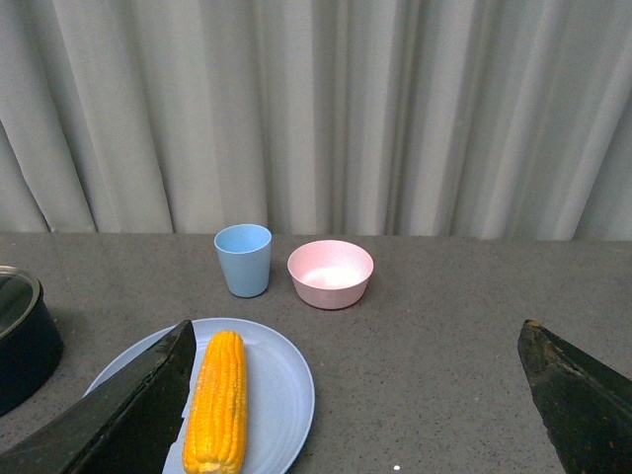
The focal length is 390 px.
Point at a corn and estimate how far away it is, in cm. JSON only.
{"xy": [219, 400], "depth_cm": 35.2}
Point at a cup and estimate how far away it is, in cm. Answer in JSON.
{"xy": [244, 259], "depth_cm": 51.0}
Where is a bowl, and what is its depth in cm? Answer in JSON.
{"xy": [330, 272], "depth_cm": 60.1}
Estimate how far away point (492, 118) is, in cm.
63.6
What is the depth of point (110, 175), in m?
0.641
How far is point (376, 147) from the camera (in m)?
0.644
